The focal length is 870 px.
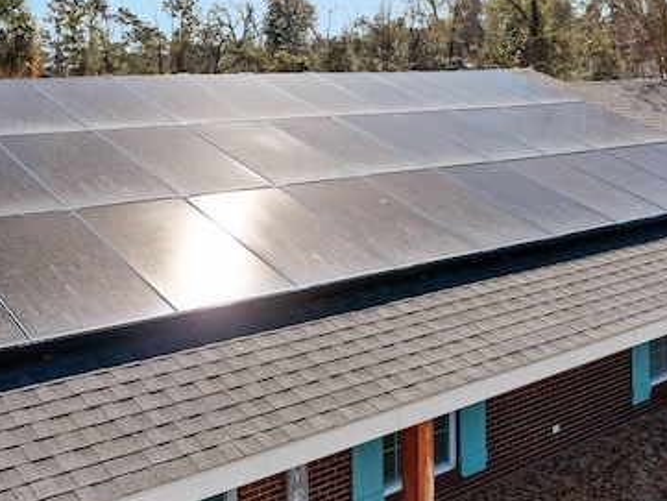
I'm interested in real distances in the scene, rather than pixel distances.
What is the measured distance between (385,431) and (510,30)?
120 ft

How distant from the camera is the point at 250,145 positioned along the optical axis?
8625 mm

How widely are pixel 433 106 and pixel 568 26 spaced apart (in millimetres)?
30457

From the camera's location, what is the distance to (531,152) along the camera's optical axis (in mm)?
10290

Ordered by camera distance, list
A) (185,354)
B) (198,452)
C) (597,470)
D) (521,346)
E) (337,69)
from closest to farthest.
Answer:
(198,452), (185,354), (521,346), (597,470), (337,69)

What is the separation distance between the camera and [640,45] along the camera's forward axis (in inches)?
1107

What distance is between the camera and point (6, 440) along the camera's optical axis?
4437 mm

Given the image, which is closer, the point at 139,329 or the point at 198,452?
the point at 198,452

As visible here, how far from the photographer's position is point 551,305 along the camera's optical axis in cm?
733

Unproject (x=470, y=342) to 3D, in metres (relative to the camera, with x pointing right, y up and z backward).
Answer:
(1.00, -0.68, -6.54)

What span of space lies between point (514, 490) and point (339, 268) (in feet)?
16.4

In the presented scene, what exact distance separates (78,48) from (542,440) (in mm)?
25773

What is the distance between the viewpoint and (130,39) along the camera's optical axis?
34544 mm

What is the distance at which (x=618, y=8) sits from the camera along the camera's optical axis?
1054 inches

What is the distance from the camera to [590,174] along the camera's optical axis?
33.1 feet

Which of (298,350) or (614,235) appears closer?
(298,350)

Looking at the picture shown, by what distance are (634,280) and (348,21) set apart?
3380cm

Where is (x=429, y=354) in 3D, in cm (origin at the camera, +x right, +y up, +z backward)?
(67, -73, -627)

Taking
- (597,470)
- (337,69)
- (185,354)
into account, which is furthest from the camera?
(337,69)

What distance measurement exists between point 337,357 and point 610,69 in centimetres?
3183

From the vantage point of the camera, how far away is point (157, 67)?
33.3m

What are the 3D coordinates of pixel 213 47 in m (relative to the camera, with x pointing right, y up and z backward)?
(-5.07, 8.57, -36.22)

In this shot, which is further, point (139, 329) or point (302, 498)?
point (302, 498)
